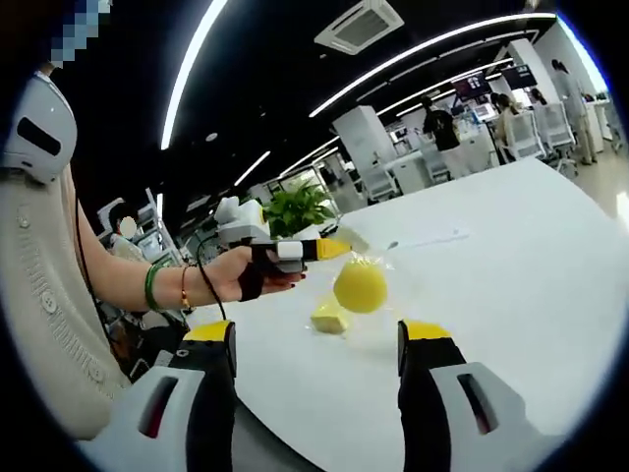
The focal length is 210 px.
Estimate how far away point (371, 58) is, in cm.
266.3
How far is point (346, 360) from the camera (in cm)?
31.7
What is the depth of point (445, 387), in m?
0.04
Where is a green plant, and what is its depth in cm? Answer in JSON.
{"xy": [291, 211], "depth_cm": 90.9}
